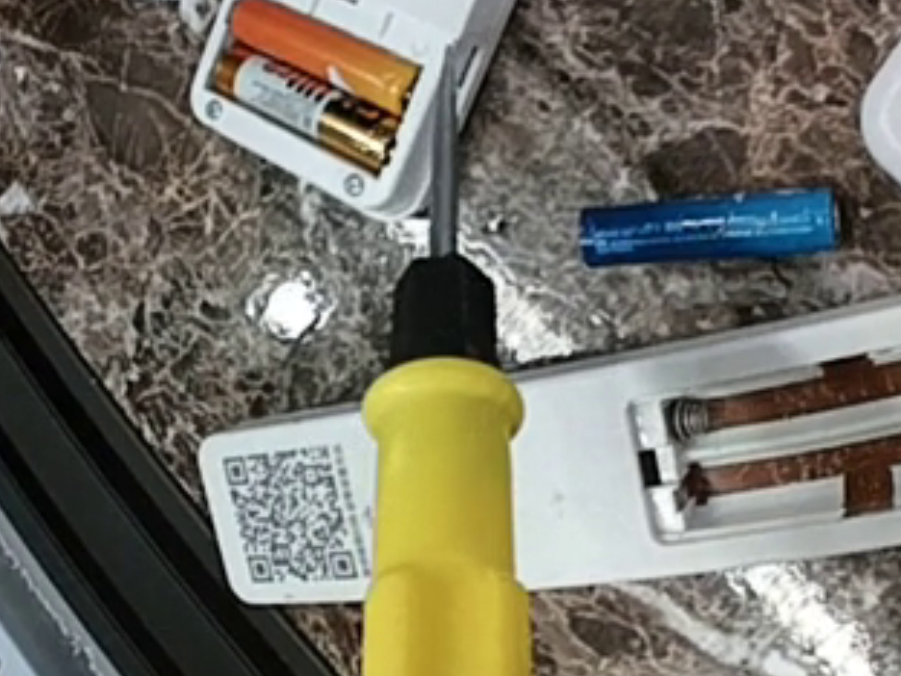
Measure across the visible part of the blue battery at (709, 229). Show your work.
Physical span ≈ 4.2 cm
Endpoints: (580, 239), (840, 220)
Span in pixels = sqrt((840 - 580)^2 + (239 - 220)^2) = 261 px
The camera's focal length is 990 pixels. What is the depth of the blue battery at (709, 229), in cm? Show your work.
Depth = focal length * physical span / span in pixels = 990 * 4.2 / 261 = 15.9 cm
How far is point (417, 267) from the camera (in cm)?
12.5
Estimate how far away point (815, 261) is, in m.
0.15
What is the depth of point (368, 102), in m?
0.17
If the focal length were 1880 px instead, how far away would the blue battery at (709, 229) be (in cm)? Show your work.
Depth = focal length * physical span / span in pixels = 1880 * 4.2 / 261 = 30.3 cm
